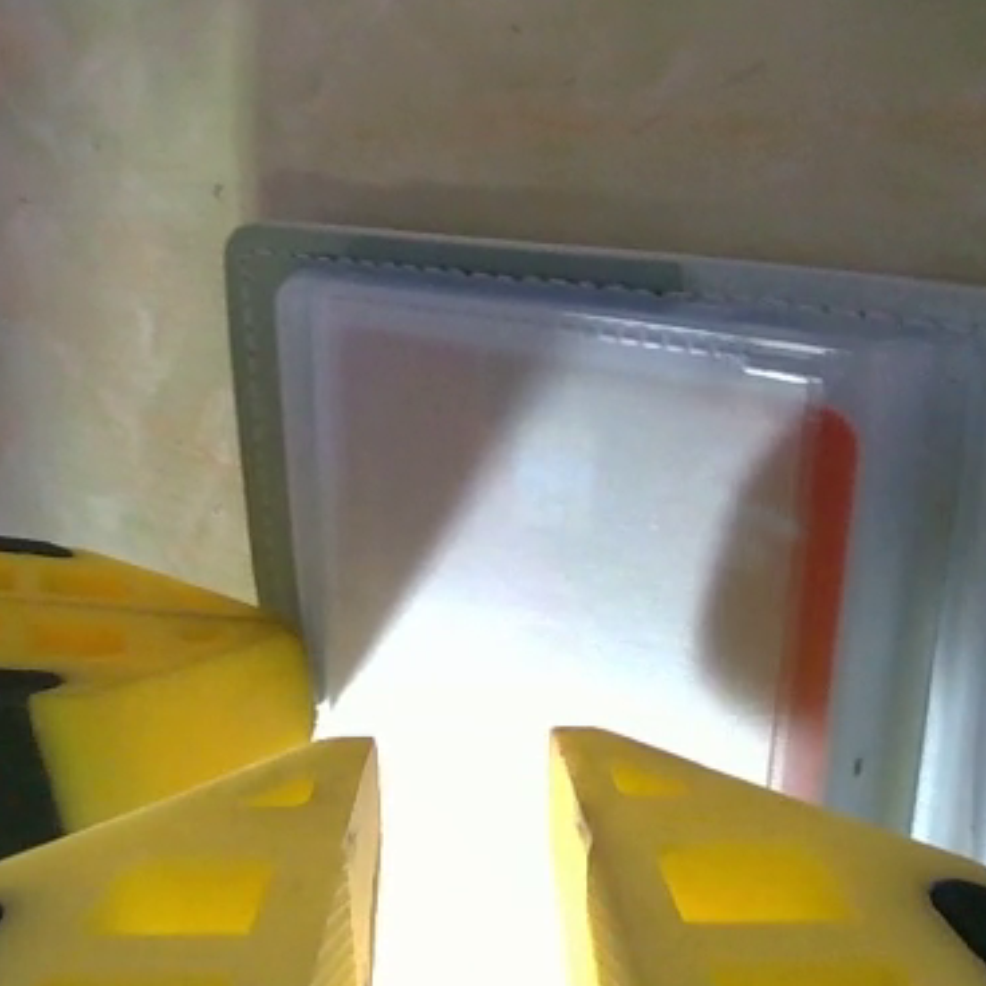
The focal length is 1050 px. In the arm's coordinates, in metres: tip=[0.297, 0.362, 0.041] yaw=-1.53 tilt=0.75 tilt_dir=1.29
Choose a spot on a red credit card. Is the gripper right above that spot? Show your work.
Red credit card: pixel (818, 564)
Going straight down, the gripper lands at: (559, 715)
Offset right in the image: about 0.025 m
Offset up in the image: about 0.022 m
Image right, in the arm's axes = (cos(yaw), sin(yaw)) = (cos(-1.53), sin(-1.53)) = (0.041, -0.999)
Image up, in the arm's axes = (-sin(yaw), cos(yaw)) = (0.999, 0.041)
Move = offset right * image right + offset up * image up = 0.025 * (0.041, -0.999) + 0.022 * (0.999, 0.041) = (0.023, -0.024) m
Target = tip + move = (0.297, 0.362) + (0.023, -0.024) = (0.320, 0.338) m
Distance to move = sqrt(0.023^2 + (-0.024)^2) = 0.033 m
Lined up (within 0.02 m)? 0.033 >= 0.02, so no
